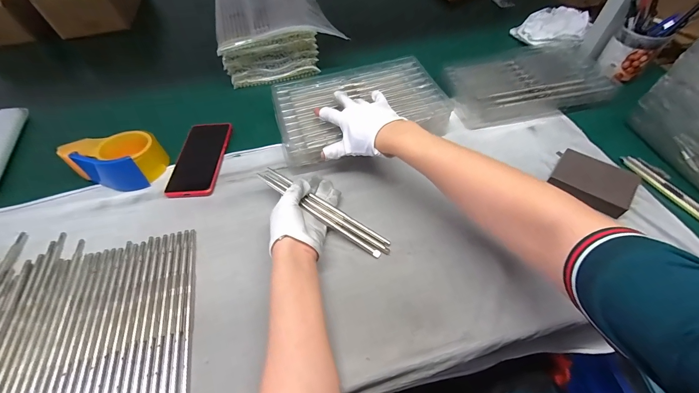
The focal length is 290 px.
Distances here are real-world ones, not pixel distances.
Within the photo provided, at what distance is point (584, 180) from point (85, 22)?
1.139 metres

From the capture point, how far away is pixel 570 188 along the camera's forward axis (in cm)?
42.2

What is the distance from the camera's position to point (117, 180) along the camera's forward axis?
18.38 inches

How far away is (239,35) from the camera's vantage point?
1.834ft

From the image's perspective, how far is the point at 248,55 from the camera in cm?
57.5

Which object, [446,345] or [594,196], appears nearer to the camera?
[446,345]

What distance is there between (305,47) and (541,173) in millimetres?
485

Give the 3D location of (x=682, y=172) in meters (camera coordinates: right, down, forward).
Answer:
(0.496, -0.036, 0.440)

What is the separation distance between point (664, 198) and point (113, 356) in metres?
0.748

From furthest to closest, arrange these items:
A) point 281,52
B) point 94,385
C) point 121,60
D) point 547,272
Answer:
point 121,60
point 281,52
point 94,385
point 547,272

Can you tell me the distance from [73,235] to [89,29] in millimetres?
645

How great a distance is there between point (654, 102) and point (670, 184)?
0.426 ft

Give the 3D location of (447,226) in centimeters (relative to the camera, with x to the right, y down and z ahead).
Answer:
(13.9, 4.2, 41.9)

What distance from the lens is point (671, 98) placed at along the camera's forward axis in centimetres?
43.5

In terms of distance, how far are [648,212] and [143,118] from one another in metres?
1.187

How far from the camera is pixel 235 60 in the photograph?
57.9 cm

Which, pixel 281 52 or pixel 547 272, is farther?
pixel 281 52

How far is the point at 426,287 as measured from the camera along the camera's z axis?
14.51 inches

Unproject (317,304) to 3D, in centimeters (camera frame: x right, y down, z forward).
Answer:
(-3.6, 12.1, 33.1)

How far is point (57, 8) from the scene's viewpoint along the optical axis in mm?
707

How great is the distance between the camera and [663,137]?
1.469 ft

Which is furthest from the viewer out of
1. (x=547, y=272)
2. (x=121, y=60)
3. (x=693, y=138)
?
(x=121, y=60)

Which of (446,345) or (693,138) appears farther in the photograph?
(693,138)
